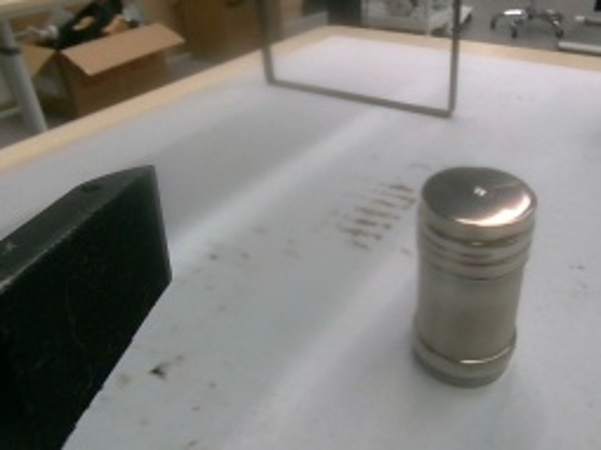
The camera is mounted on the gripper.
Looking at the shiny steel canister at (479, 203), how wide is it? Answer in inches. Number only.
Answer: 1.4
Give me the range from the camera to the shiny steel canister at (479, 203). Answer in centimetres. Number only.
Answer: 17.4
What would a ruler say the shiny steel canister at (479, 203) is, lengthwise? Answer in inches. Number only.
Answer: 3.4
